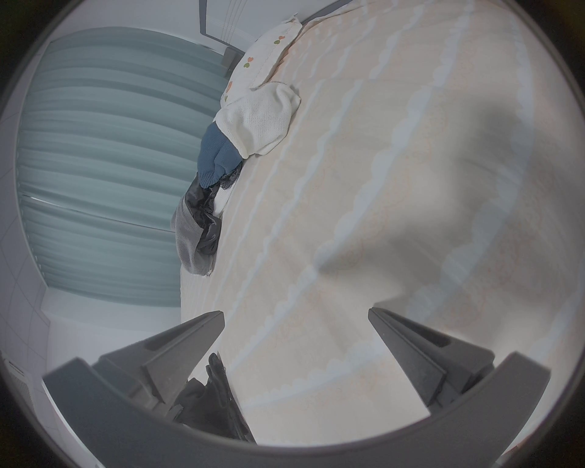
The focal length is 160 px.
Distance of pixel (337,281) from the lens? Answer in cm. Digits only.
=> 11.6
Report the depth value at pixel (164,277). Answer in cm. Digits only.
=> 172.9
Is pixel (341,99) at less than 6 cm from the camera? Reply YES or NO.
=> NO.
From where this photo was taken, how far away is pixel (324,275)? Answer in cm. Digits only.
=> 12.6
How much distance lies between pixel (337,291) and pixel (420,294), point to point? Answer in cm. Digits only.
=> 5.9
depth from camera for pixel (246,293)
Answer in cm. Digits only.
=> 22.5
